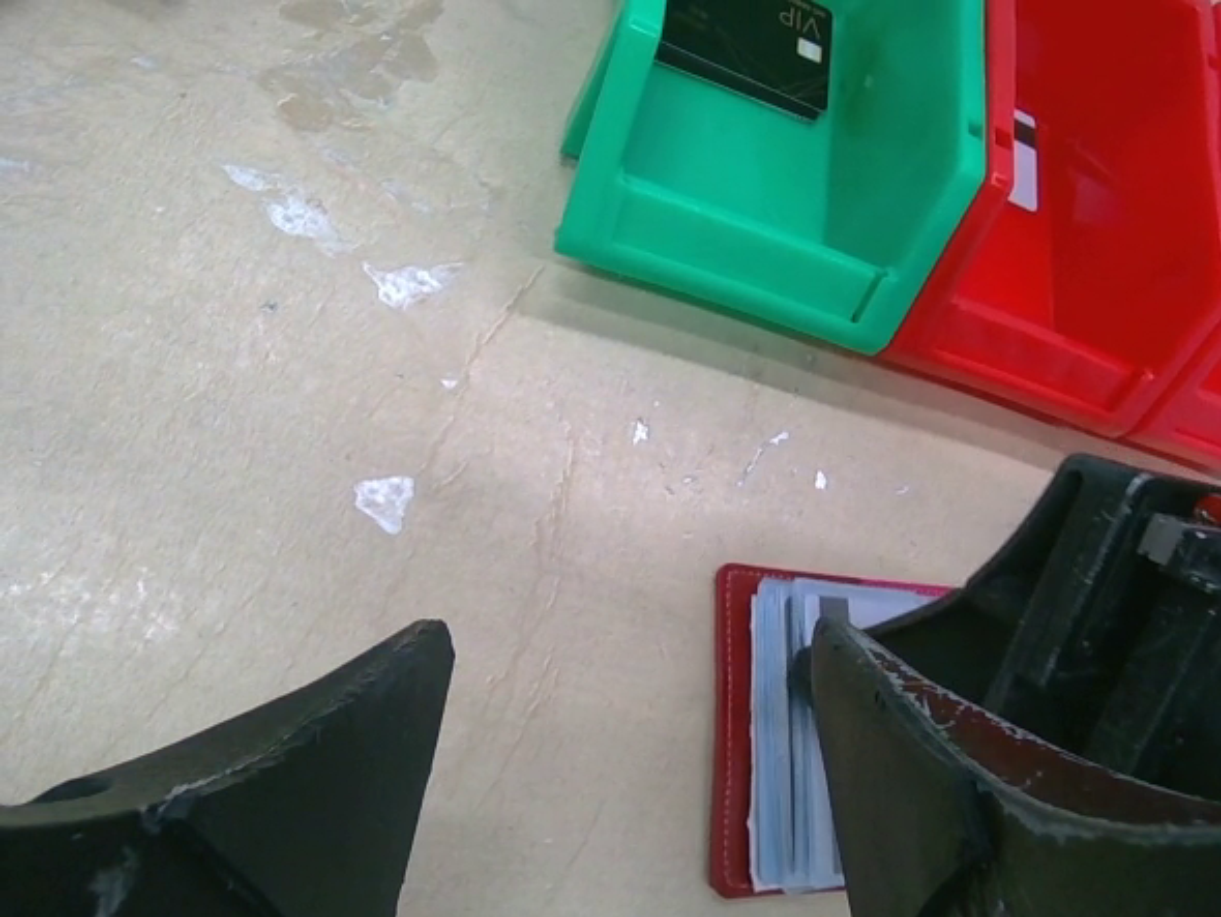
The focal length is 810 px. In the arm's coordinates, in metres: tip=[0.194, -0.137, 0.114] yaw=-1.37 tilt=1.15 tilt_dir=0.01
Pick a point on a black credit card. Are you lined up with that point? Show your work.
Black credit card: pixel (766, 50)
Spot straight below the gripper: (507, 674)
Error right in the image ~ 0.086 m
Error up in the image ~ 0.249 m
Image right, in the arm's axes = (cos(yaw), sin(yaw)) = (cos(-1.37), sin(-1.37)) = (0.199, -0.980)
Image up, in the arm's axes = (-sin(yaw), cos(yaw)) = (0.980, 0.199)
Move = error right * image right + error up * image up = 0.086 * (0.199, -0.980) + 0.249 * (0.980, 0.199) = (0.261, -0.035) m
Goal = tip + move = (0.194, -0.137) + (0.261, -0.035) = (0.455, -0.172) m
Distance to move = sqrt(0.261**2 + (-0.035)**2) = 0.263 m
Lined up (within 0.02 m)? 0.263 >= 0.02, so no
